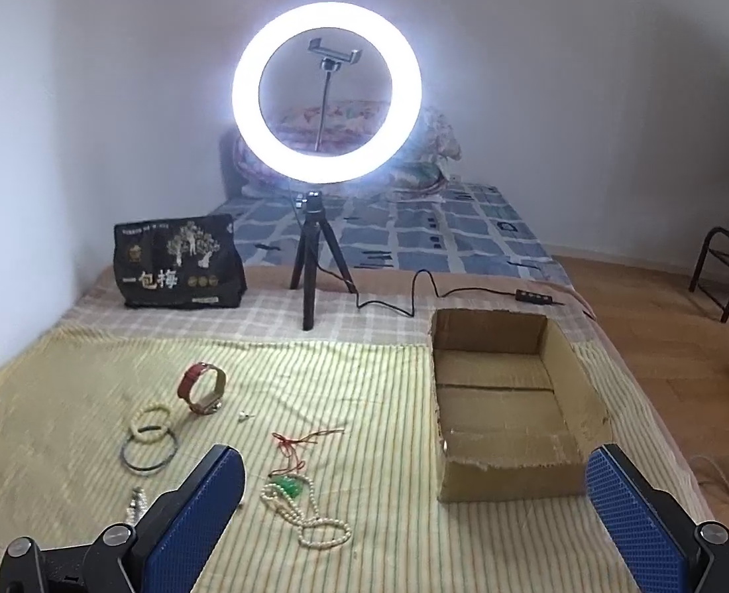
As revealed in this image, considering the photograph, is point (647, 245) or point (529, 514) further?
point (647, 245)

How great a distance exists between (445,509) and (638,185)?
6.386 ft

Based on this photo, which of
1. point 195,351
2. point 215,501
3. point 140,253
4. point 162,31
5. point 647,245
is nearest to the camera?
point 215,501

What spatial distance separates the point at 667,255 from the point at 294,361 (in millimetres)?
2112

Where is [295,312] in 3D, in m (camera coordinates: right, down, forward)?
(-0.110, 0.025, 0.647)

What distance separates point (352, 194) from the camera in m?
1.345

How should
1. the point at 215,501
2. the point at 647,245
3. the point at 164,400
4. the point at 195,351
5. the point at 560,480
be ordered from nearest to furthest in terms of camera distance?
the point at 215,501, the point at 560,480, the point at 164,400, the point at 195,351, the point at 647,245

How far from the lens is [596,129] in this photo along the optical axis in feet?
5.060

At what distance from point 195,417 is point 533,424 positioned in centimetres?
38.9

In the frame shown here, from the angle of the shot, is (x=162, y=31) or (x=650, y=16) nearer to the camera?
(x=162, y=31)

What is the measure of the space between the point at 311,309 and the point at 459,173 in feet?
4.435

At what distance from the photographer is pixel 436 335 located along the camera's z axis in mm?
539

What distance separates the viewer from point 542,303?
26.87 inches

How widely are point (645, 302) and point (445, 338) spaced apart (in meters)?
1.386

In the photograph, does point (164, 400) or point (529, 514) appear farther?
point (164, 400)

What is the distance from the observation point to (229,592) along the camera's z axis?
25.2 centimetres

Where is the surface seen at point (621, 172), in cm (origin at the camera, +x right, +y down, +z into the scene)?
(119.9, -62.5, 160.7)

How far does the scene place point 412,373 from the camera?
0.509 m

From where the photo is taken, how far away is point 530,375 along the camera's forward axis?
0.492 meters

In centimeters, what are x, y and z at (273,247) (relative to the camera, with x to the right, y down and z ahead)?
(-20.9, -11.2, 91.5)

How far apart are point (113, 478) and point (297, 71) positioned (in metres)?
1.650

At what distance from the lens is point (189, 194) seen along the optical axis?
1.110 metres

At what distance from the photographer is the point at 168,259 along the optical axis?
0.632 meters
